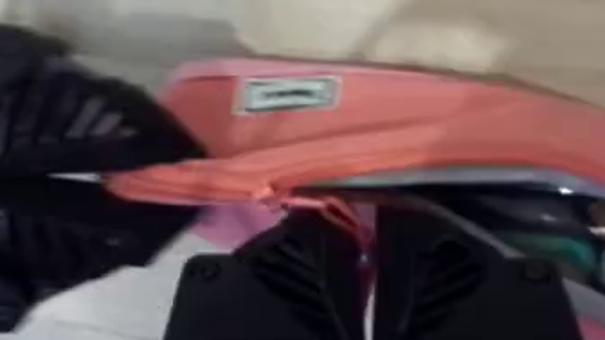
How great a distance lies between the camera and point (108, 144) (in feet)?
0.678

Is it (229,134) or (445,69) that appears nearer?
(229,134)

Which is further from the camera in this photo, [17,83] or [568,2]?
[568,2]

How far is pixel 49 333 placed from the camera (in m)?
0.353

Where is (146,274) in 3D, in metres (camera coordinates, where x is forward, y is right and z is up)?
(0.334, -0.076, -0.052)

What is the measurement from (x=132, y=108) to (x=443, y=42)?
0.453 ft

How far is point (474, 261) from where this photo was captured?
0.151 m

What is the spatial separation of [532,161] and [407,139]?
1.69 inches

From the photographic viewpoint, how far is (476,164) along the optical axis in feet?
0.703

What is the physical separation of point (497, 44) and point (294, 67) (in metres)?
0.089

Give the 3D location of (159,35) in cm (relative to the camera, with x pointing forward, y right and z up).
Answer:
(31.2, -6.5, 6.2)

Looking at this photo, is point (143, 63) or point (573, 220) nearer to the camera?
point (573, 220)

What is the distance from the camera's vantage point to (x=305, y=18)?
11.57 inches

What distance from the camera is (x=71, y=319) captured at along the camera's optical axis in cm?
34.8

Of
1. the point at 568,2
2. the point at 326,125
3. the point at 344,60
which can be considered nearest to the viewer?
the point at 326,125

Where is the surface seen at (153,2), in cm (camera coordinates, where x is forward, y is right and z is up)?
(31.0, -6.7, 7.7)

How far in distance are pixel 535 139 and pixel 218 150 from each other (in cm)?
11.0

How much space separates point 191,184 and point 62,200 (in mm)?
38

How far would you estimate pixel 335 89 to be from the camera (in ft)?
0.806

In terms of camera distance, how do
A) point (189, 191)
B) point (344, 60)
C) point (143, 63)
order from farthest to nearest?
point (143, 63) > point (344, 60) > point (189, 191)

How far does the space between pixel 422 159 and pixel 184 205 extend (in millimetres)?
79

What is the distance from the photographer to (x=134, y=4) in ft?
1.025

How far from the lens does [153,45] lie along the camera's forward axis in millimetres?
313
